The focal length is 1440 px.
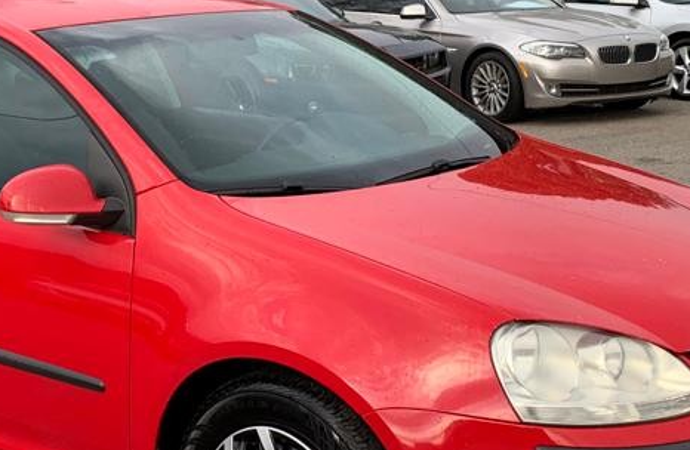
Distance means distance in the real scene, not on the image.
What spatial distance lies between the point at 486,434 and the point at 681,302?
614 mm

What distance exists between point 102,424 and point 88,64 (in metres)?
0.99

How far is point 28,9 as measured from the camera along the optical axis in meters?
4.19

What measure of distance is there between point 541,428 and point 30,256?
1415 mm

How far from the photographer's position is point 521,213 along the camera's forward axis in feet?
12.1

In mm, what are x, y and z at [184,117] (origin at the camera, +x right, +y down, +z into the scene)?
(-431, -288, 3848)

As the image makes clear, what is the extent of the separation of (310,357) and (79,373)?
0.75m

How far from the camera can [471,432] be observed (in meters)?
3.01

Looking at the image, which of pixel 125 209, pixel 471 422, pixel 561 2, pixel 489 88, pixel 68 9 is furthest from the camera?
pixel 561 2

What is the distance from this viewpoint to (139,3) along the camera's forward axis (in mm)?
4444

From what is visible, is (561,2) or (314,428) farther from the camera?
(561,2)

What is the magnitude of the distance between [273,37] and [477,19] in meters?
9.69

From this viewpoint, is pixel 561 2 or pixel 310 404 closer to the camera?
pixel 310 404

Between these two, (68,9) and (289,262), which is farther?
(68,9)

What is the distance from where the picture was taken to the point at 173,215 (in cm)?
349

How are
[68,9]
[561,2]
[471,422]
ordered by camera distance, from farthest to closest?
[561,2], [68,9], [471,422]

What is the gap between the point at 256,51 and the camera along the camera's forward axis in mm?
4359

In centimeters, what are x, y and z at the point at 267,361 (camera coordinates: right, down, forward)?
(-18, 31, 324)

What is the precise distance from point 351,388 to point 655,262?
33.5 inches

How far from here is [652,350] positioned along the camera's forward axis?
3138mm

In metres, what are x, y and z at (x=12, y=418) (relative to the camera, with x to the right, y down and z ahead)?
(-0.89, 0.52, 3.78)

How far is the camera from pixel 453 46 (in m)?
13.9

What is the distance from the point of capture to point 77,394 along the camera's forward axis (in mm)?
3604
